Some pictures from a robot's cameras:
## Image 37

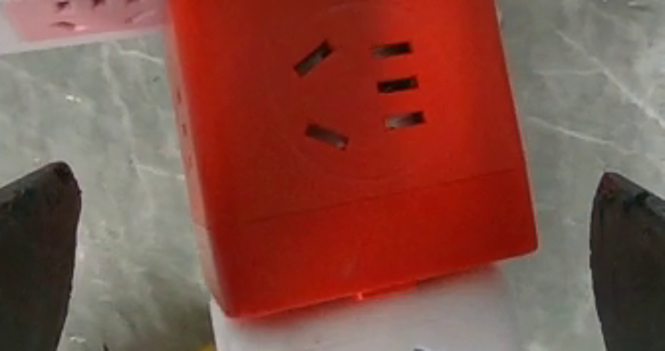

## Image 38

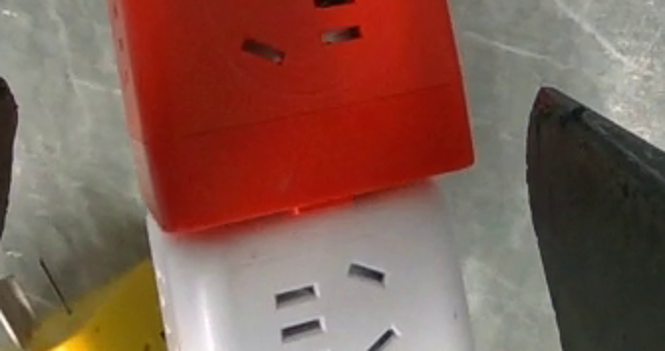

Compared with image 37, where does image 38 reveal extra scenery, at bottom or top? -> bottom
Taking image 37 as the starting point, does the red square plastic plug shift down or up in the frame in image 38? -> up
